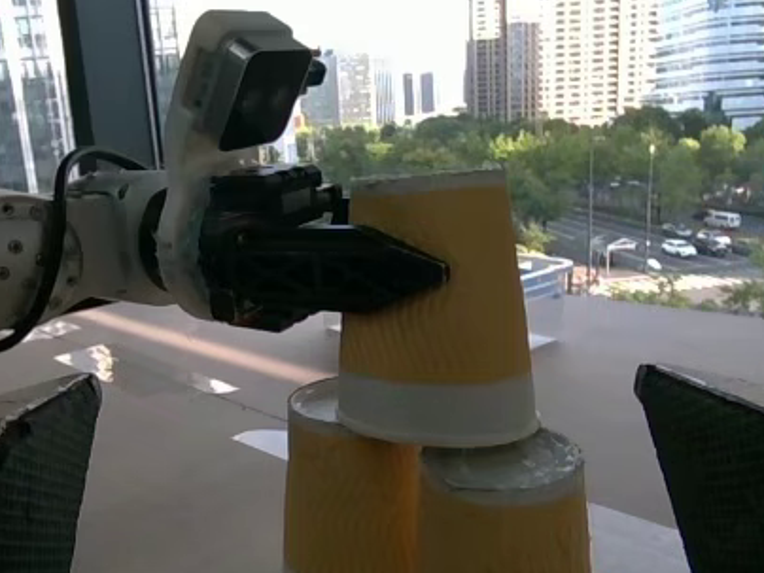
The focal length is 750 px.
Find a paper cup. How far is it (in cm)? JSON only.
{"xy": [435, 367], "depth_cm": 24.3}
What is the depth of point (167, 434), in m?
0.488
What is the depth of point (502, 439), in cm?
24.3
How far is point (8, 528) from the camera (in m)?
0.072
